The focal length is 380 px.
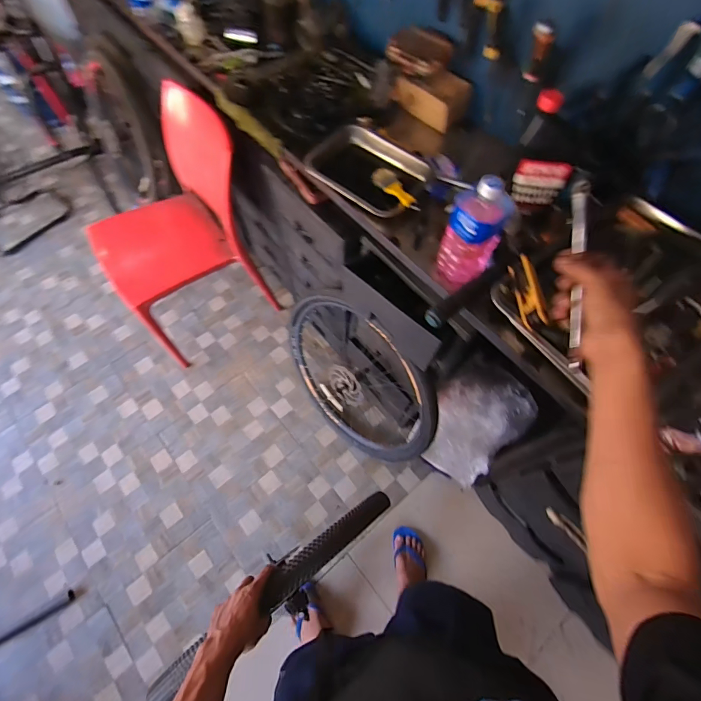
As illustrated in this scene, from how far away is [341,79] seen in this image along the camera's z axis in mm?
1039

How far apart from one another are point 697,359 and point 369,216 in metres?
0.644

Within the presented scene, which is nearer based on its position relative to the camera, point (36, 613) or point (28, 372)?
point (36, 613)

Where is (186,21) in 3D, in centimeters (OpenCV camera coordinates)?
(-44.7, -89.4, 102.9)

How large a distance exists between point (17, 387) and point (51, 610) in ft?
2.822

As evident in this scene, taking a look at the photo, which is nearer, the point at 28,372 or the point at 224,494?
the point at 224,494

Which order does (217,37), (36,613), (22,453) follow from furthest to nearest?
(22,453), (36,613), (217,37)

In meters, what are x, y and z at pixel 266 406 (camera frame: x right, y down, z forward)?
(-0.340, 0.226, 1.530)

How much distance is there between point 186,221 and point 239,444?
0.876 m

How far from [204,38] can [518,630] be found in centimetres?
204.1

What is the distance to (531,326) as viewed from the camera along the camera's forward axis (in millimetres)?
615

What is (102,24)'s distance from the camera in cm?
146.2

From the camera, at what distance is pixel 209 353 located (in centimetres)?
167.1

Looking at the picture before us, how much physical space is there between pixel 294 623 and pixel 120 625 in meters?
0.563

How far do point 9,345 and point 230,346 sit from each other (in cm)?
98.6

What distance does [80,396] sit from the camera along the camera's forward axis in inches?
61.03

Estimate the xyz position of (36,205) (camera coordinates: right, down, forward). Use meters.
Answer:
(-1.624, -0.749, 1.962)

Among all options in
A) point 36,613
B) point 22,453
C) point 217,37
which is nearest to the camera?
point 217,37

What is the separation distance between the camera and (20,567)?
4.200 ft

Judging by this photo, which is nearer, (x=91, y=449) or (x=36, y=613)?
(x=36, y=613)

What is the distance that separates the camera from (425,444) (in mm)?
1141

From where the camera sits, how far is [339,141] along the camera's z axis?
0.893 m

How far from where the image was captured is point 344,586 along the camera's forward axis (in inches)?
49.49
